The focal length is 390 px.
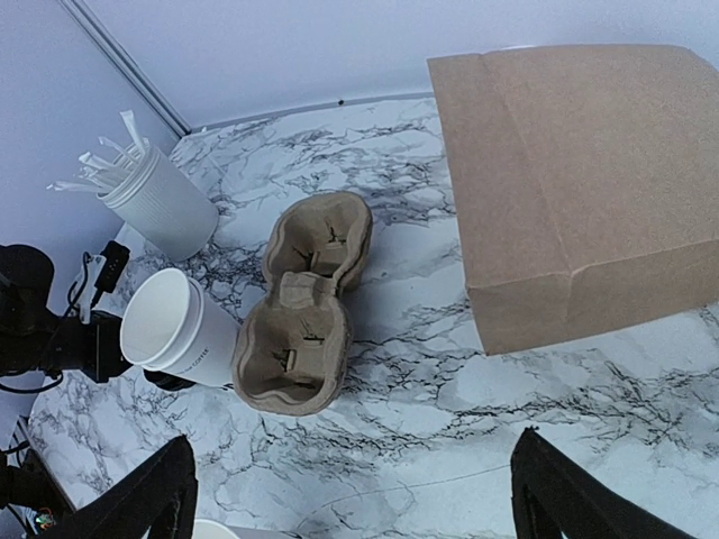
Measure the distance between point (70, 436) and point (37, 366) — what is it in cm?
26.6

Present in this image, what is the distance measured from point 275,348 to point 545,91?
12.61 inches

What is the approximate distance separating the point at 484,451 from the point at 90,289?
393 mm

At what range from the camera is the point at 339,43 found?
506 mm

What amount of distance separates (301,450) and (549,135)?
320mm

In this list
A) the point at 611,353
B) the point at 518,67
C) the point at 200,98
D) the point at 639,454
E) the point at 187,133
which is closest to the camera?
the point at 639,454

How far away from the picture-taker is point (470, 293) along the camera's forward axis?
205 mm

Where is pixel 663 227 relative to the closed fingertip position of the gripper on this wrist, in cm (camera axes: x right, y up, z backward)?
(17.4, 7.3, -7.3)

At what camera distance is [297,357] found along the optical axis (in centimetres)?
34.9

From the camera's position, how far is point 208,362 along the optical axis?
306 millimetres

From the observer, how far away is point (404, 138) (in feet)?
1.548

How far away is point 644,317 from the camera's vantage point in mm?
235

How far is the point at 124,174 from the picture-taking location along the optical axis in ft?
1.318

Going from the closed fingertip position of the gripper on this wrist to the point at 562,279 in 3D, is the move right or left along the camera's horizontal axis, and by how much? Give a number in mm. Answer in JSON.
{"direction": "right", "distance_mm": 113}

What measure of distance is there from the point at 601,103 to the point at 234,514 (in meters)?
0.466

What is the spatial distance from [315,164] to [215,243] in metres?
0.176

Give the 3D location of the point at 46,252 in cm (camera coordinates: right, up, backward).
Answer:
(-58.6, 2.7, -59.0)

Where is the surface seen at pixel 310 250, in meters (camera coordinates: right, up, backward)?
(-0.041, 0.016, -0.403)

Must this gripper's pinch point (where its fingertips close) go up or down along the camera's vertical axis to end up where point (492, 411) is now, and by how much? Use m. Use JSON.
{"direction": "down", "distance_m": 0.059}

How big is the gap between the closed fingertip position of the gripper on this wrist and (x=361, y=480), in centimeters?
22.0

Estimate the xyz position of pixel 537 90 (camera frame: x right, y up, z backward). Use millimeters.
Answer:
(150, 141, -264)

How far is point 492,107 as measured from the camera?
0.271m

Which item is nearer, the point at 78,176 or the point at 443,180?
the point at 443,180

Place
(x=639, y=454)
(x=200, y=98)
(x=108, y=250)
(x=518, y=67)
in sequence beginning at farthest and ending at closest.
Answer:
1. (x=200, y=98)
2. (x=108, y=250)
3. (x=518, y=67)
4. (x=639, y=454)

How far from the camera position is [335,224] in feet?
1.280

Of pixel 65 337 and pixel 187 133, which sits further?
pixel 187 133

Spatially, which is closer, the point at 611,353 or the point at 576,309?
the point at 576,309
